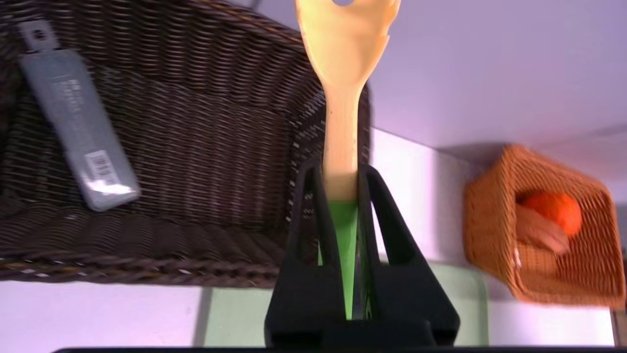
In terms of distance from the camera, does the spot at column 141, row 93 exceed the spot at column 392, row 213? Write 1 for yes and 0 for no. 1
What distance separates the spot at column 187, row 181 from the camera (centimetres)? 28.5 centimeters.
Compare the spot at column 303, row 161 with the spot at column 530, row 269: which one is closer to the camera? The spot at column 303, row 161.
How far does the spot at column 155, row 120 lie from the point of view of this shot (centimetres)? 28.3 centimeters.
